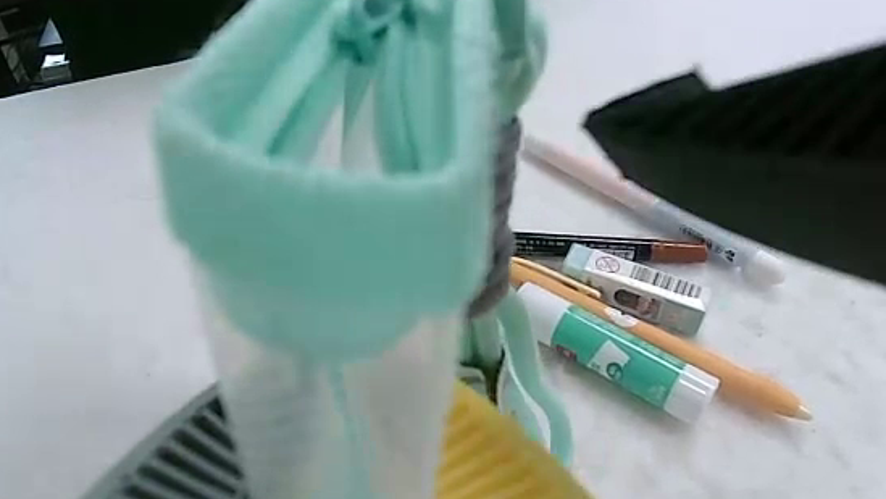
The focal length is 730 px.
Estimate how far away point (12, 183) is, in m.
0.39
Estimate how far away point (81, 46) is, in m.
0.61
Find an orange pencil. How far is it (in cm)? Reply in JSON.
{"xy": [744, 385], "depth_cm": 26.8}
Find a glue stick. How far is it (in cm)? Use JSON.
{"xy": [612, 356], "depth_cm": 27.4}
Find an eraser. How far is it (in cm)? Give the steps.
Pixel: (636, 285)
Edge pixels: (625, 310), (643, 265)
Span in the image = √((643 - 625)² + (310 - 265)²) = 48 px
True span ≈ 2.0 cm
Distance from the camera = focal length × true span / span in the image = 730 × 2.0 / 48 = 30.4 cm
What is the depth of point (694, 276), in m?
0.32
